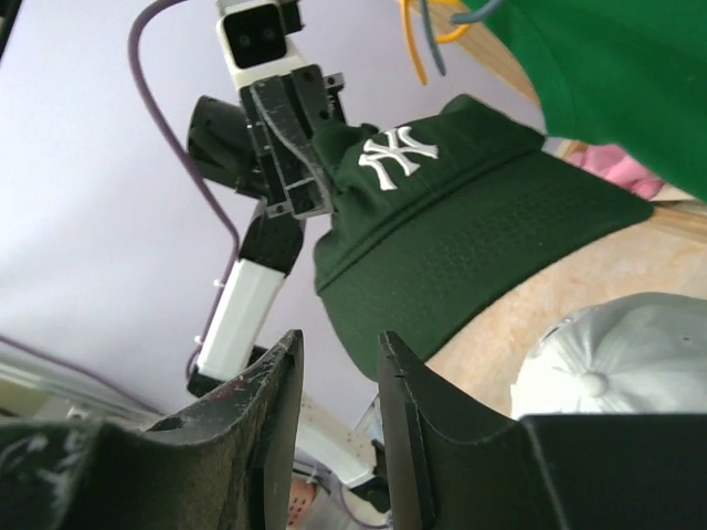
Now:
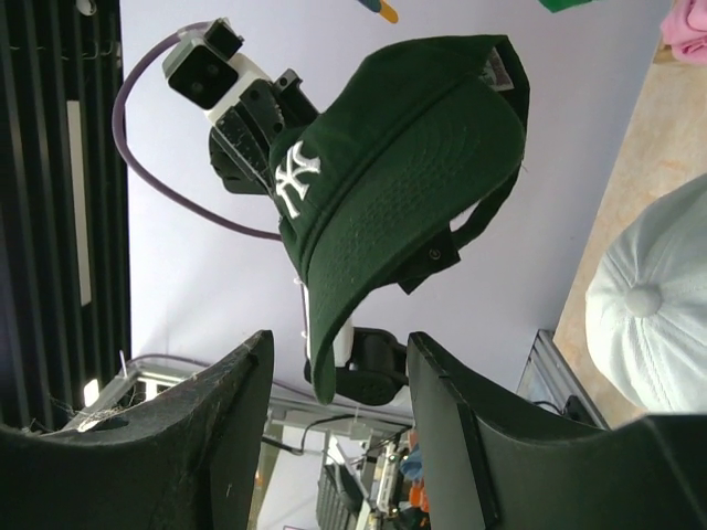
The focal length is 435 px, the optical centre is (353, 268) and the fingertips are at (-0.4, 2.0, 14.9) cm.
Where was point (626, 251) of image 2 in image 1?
[578, 342]
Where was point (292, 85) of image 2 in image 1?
[336, 88]
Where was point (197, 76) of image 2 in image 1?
[249, 31]
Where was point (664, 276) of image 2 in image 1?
[611, 369]
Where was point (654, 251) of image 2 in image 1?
[602, 348]
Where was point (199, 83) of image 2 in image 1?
[248, 38]
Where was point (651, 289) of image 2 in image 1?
[600, 377]
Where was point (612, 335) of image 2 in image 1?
[558, 404]
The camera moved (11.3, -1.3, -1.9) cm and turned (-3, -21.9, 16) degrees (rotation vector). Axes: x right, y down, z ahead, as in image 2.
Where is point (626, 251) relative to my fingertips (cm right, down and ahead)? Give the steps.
In image 1: (578, 342)
Lens distortion: small
With the camera's turn undone = (578, 342) rotated by (3, 21.9, -16) degrees = (869, 224)
Parallax in x = 869 - 626 = 243 px
Pixels from centre = 869 - 353 = 516 px
Depth = (focal length * move right - pixels from centre * move ahead) / parallax = (435 * 11.3 - 516 * (-1.9)) / 243 = (4915.5 - (-980.4)) / 243 = 5895.9 / 243 = 24.3 cm
Right of the camera ~ 15.5 cm
Down from the camera ~ -1.0 cm
Offset = (right, down, depth) - fingertips = (15.5, -1.0, 24.3) - (-0.4, 2.0, 14.9) = (15.9, -3.0, 9.4) cm
Between the fingers? no
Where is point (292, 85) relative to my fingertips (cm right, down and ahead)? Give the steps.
In image 1: (336, 88)
Lens distortion: small
With the camera's turn undone = (336, 88) rotated by (3, 21.9, -16) degrees = (450, 42)
Parallax in x = 450 - 292 = 158 px
Pixels from centre = 450 - 353 = 97 px
Depth = (focal length * move right - pixels from centre * move ahead) / parallax = (435 * 11.3 - 97 * (-1.9)) / 158 = (4915.5 - (-184.3)) / 158 = 5099.8 / 158 = 32.3 cm
Right of the camera = (x - centre x) * depth / focal length = (292 - 353) * 32.3 / 435 = -4.5 cm
Down from the camera = (y - centre y) * depth / focal length = (85 - 268) * 32.3 / 435 = -13.6 cm
Offset = (right, down, depth) - fingertips = (-4.5, -13.6, 32.3) - (-0.4, 2.0, 14.9) = (-4.1, -15.6, 17.4) cm
Between the fingers? no
